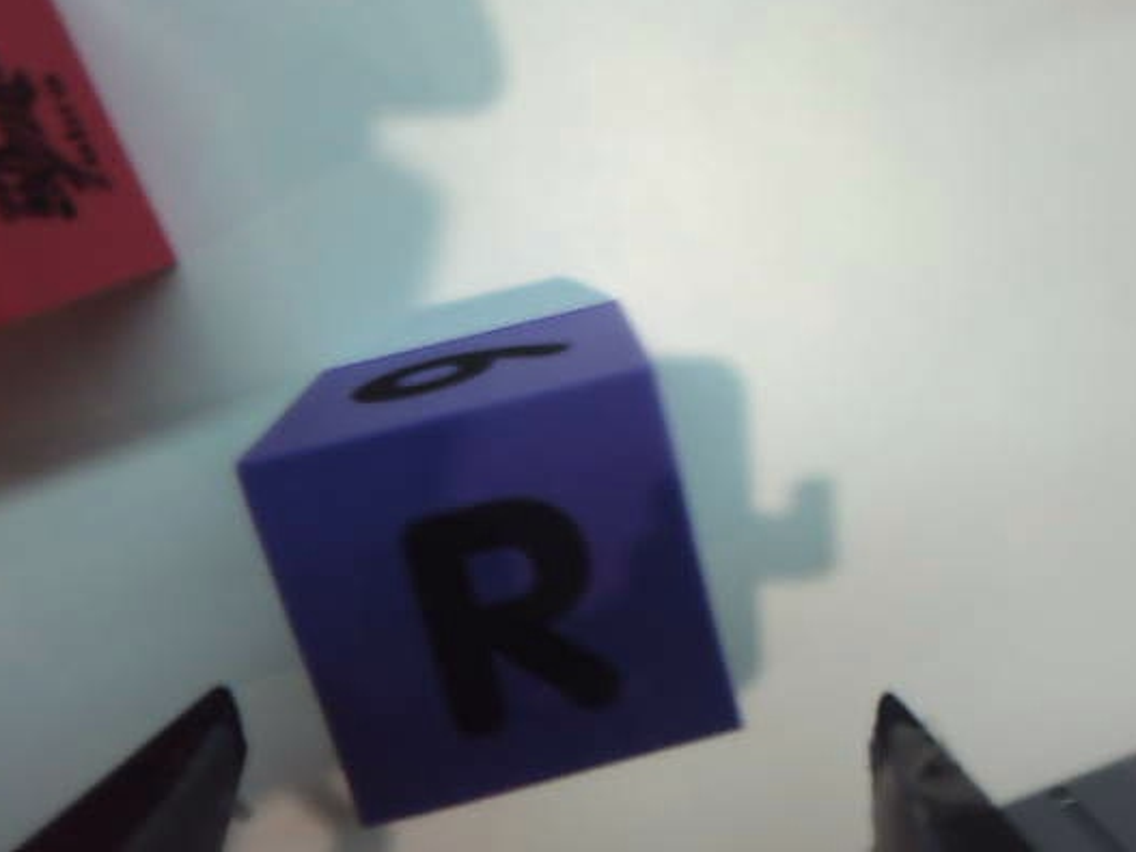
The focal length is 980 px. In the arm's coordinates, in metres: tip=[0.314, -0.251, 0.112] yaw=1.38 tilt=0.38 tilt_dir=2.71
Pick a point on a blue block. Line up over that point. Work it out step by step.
Blue block: pixel (473, 527)
Spot straight below the gripper: (552, 614)
Error right in the picture ≈ -0.009 m
Error up in the picture ≈ 0.011 m
Picture right, in the arm's axes = (cos(yaw), sin(yaw)) = (cos(1.38), sin(1.38)) = (0.190, 0.982)
Picture up, in the arm's axes = (-sin(yaw), cos(yaw)) = (-0.982, 0.190)
Move = error right × picture right + error up × picture up = -0.009 × (0.190, 0.982) + 0.011 × (-0.982, 0.190) = (-0.013, -0.007) m
Target = tip + move = (0.314, -0.251) + (-0.013, -0.007) = (0.301, -0.258) m
Length of the move = √((-0.013)² + (-0.007)²) = 0.015 m
Lined up to begin with (within 0.02 m)? 0.015 < 0.02, so yes
